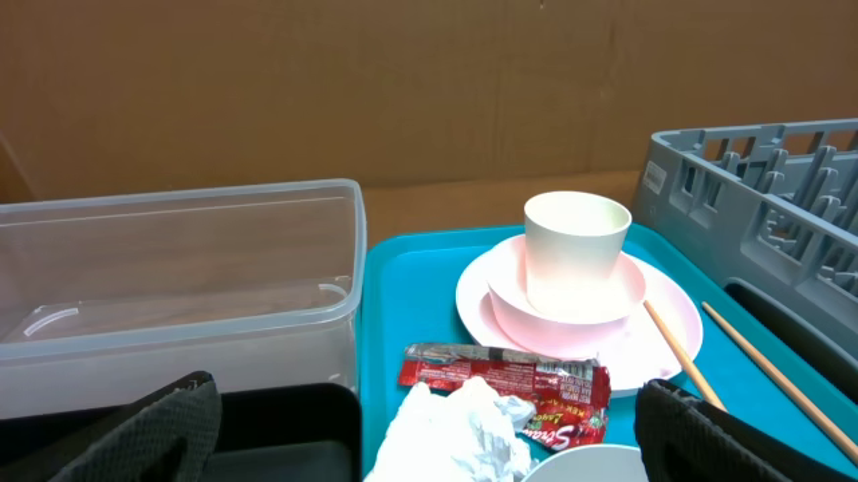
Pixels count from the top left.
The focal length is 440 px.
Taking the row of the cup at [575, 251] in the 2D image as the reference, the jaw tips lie below it.
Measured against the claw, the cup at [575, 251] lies right.
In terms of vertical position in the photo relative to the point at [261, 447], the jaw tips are further up.
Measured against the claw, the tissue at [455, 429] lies right.
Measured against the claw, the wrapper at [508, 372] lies right.
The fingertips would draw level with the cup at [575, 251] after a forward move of 8 in.
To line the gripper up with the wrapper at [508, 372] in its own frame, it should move 2 in right and 5 in down.
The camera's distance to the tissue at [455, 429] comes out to 9 in.
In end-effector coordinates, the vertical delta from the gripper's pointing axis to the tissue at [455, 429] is 4 in down.
